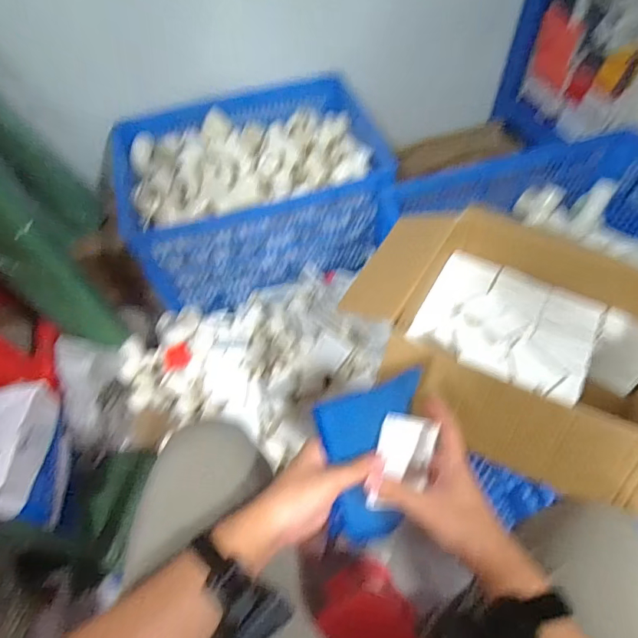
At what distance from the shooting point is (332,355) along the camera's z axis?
109.1cm

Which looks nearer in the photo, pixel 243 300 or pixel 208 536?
pixel 208 536

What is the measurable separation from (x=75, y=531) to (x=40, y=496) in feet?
0.583

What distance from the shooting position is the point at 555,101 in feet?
4.212

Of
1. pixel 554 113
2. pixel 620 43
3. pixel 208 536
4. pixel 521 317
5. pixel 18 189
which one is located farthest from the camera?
pixel 554 113

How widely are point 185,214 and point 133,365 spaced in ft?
1.404

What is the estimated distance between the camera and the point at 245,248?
109.3 cm

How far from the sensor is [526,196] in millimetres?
1099

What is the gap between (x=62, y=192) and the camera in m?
1.134

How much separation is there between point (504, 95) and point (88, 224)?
4.388 feet

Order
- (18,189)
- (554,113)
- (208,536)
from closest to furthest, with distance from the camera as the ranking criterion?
1. (208,536)
2. (18,189)
3. (554,113)

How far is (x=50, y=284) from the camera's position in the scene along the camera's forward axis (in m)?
1.056

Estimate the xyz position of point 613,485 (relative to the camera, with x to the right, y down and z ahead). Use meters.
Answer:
(0.350, 0.197, 0.526)

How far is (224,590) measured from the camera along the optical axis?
14.59 inches

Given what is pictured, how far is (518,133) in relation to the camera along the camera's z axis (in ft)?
4.766

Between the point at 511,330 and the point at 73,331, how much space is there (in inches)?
41.74

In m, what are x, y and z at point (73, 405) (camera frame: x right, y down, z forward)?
(-0.582, 0.205, 1.054)

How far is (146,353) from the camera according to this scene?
3.972 ft

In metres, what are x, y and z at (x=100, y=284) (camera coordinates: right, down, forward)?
(-0.587, -0.091, 1.188)

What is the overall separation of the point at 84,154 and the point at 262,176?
55.3cm

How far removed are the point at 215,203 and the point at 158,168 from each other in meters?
0.240

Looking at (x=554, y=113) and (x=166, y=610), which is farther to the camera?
(x=554, y=113)

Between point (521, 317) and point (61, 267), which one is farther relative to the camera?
point (61, 267)
